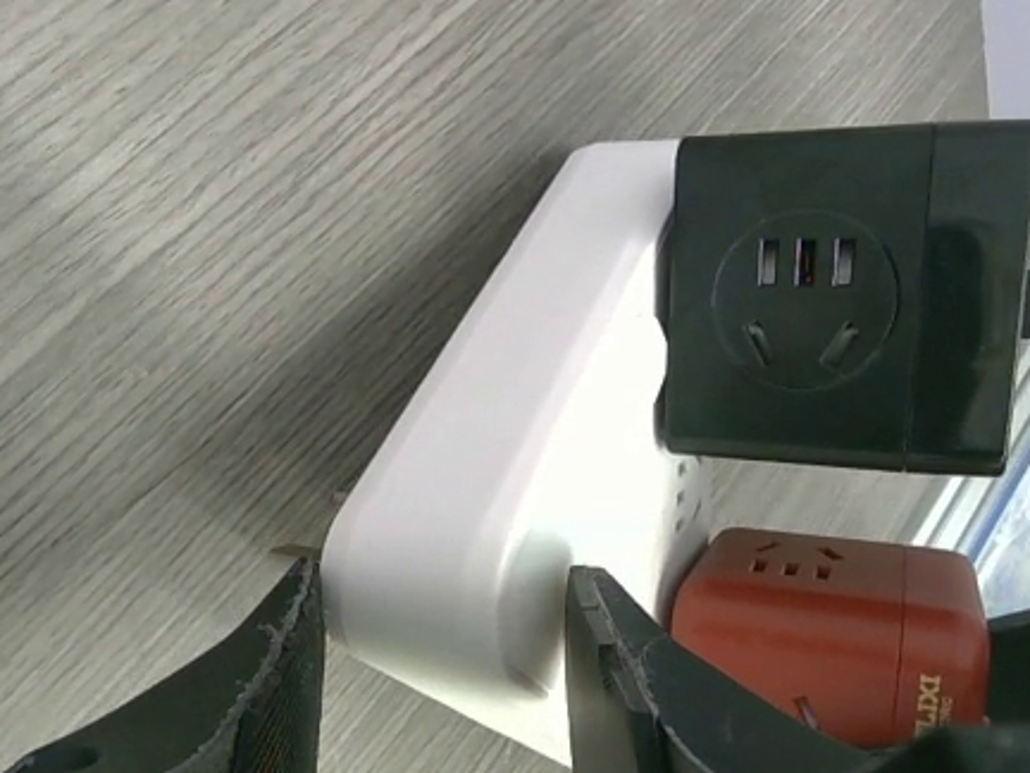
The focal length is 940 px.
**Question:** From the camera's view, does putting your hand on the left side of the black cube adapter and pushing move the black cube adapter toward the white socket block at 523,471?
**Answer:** No.

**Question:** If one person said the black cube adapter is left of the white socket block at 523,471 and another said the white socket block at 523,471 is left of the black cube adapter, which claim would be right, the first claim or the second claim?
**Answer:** The second claim.

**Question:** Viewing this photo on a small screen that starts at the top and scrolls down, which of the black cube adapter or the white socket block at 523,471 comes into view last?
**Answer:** The white socket block.

